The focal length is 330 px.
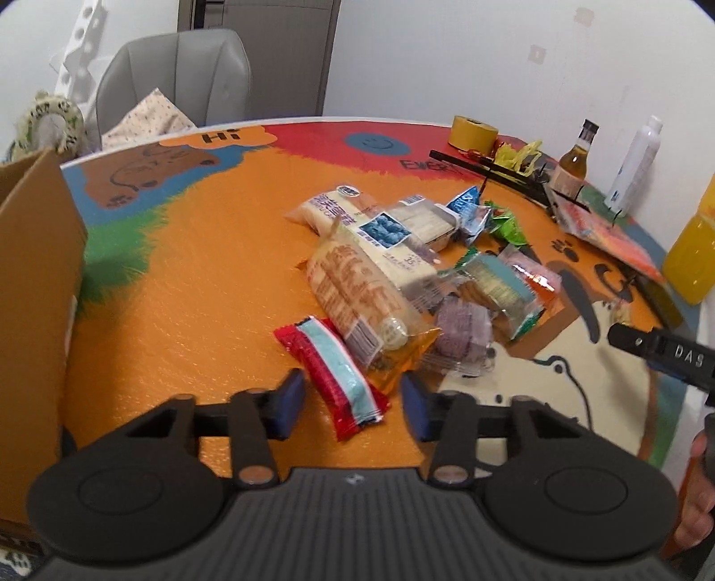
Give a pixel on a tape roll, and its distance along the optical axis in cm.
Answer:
[471,132], 47.4 cm

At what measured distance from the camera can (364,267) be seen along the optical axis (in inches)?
7.26

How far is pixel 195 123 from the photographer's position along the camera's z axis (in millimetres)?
817

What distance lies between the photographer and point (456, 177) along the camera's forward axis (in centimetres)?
40.7

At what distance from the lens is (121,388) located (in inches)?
5.72

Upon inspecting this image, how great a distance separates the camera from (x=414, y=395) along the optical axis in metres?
0.118

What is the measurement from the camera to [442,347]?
0.602 ft

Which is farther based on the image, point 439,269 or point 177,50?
point 177,50

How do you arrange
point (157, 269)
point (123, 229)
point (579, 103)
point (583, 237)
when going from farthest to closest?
point (579, 103) > point (583, 237) > point (123, 229) > point (157, 269)

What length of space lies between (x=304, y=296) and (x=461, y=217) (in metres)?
0.164

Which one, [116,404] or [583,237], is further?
[583,237]

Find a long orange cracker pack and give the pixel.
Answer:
(357, 303)

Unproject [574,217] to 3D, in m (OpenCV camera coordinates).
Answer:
(0.290, -0.108, 0.359)

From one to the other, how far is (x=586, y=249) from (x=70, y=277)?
0.515 metres

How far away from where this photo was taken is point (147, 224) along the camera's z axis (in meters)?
0.244

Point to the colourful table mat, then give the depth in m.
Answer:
(200, 286), 0.207 m

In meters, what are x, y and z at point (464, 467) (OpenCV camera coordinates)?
(0.024, 0.036, 0.062)

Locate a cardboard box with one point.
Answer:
(31,286)

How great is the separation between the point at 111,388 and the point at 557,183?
1.935ft

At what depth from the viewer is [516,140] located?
712 mm

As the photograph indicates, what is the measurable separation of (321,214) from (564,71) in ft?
2.803
